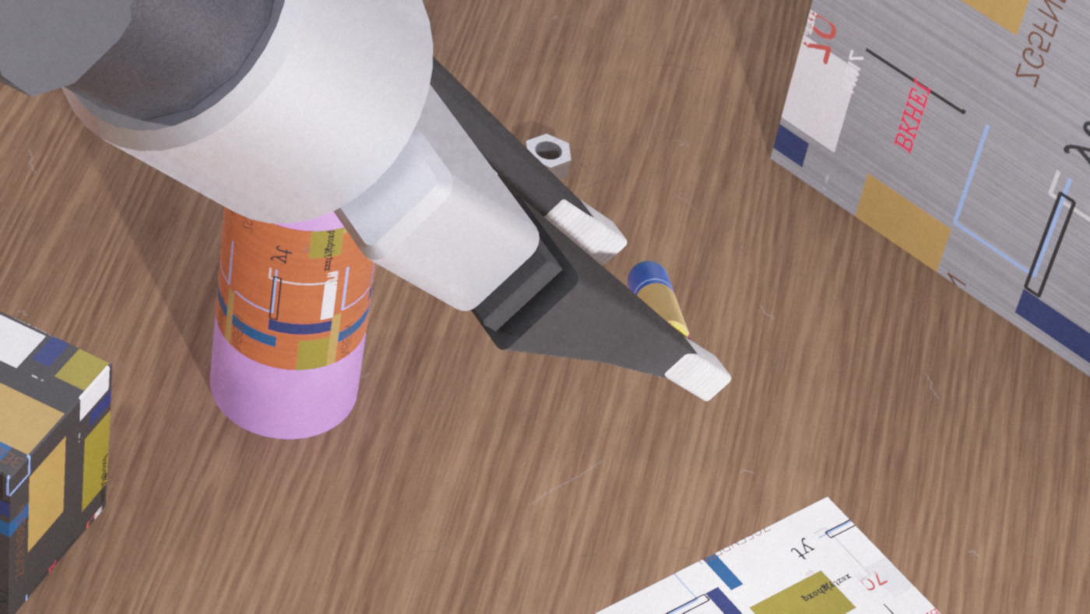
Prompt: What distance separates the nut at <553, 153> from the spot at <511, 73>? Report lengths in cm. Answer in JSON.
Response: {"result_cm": 6.0}

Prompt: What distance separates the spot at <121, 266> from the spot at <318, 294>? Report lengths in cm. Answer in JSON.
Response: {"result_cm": 14.4}

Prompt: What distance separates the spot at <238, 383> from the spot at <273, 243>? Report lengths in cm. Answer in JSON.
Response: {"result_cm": 8.3}

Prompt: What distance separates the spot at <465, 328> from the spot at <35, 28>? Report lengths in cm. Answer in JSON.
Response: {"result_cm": 71.8}

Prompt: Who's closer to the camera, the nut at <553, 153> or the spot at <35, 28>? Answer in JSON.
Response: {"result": "spot at <35, 28>"}

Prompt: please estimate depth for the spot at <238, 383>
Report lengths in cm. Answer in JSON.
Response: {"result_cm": 109.7}

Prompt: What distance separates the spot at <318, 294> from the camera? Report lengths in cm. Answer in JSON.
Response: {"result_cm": 105.6}

